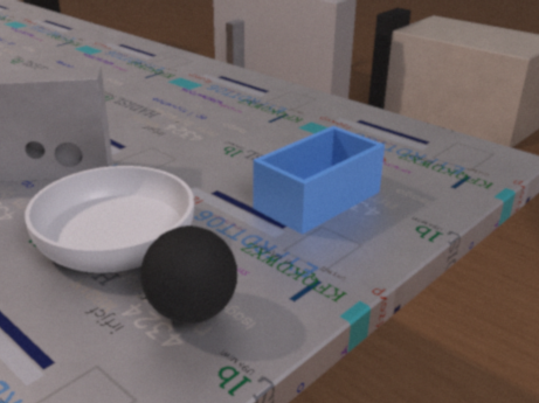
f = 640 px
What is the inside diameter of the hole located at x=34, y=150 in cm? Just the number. 1.9
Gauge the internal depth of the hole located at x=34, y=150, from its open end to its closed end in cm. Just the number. 1.9
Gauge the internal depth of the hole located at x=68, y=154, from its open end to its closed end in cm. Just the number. 1.5
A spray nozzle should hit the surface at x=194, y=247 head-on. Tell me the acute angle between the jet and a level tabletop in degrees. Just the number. 67
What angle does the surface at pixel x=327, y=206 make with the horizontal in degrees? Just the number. 90
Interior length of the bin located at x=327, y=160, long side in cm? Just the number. 9.6
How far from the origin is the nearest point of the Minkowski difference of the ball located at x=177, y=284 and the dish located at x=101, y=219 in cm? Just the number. 2.0
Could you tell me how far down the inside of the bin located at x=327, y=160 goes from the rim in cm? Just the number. 4.3
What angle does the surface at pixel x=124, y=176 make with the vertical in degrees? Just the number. 8
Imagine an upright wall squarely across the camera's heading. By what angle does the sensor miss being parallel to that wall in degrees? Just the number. 30
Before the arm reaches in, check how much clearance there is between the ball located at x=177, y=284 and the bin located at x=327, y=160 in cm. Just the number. 10.0
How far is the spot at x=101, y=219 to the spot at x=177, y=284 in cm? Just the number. 17.0
